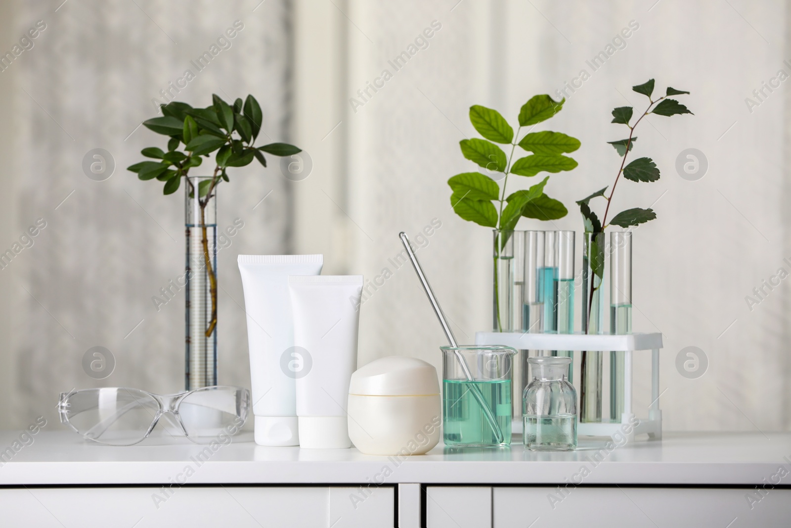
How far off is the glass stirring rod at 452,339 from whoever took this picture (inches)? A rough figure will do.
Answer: ~33 in
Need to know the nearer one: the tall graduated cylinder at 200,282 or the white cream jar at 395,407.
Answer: the white cream jar
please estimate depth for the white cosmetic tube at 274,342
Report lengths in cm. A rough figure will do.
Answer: ~83 cm
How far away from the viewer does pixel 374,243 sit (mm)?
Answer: ~1006 mm
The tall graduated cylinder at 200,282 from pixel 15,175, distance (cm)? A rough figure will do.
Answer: ~24 cm
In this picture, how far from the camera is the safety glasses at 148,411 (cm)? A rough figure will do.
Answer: ~84 cm
